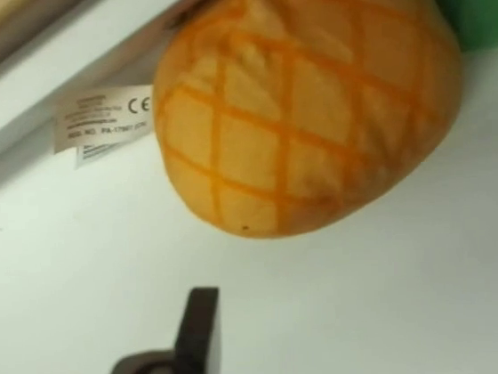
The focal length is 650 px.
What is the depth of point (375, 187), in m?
0.192
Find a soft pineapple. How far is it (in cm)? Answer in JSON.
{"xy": [309, 93], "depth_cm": 17.5}
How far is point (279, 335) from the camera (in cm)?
29.2
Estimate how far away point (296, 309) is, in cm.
28.7
